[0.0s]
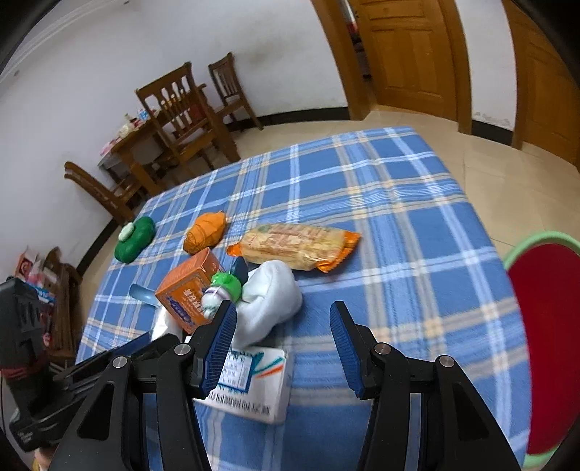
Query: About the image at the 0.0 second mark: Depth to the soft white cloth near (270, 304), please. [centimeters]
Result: about 12.2 cm
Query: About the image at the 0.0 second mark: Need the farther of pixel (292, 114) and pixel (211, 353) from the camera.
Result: pixel (292, 114)
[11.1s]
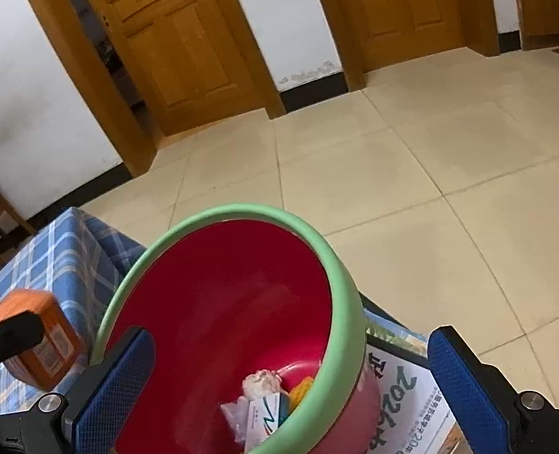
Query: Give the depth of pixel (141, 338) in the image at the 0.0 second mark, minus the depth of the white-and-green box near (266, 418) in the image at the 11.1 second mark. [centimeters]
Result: -18.8 cm
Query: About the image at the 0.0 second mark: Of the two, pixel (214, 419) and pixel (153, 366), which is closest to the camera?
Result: pixel (153, 366)
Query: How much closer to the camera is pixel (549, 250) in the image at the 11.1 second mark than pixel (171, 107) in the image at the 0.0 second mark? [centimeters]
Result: 35.4 cm
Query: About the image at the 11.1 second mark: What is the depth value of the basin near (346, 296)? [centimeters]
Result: about 20.5 cm
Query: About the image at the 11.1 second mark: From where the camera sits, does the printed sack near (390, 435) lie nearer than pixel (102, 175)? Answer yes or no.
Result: yes
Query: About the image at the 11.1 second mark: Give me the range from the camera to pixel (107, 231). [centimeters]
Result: about 51.5 cm
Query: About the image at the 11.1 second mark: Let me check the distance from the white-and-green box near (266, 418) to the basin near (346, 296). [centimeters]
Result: about 23.8 cm
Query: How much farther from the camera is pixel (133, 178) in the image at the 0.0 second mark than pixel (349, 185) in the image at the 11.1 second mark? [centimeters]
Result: 24.6 cm
